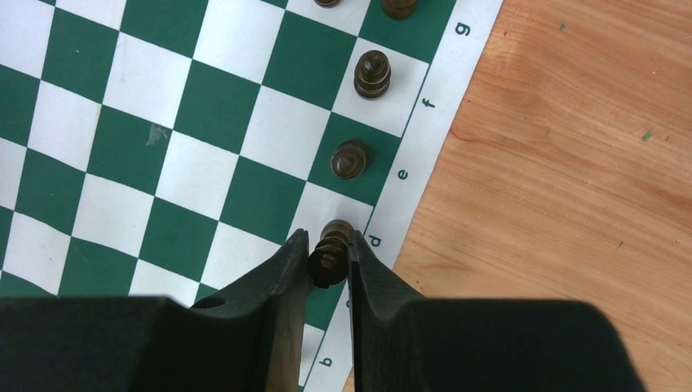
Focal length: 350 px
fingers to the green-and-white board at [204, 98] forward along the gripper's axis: 0.068 m
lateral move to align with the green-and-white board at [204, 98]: Left 0.064 m
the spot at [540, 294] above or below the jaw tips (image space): Below
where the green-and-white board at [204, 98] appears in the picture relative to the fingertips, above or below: Above
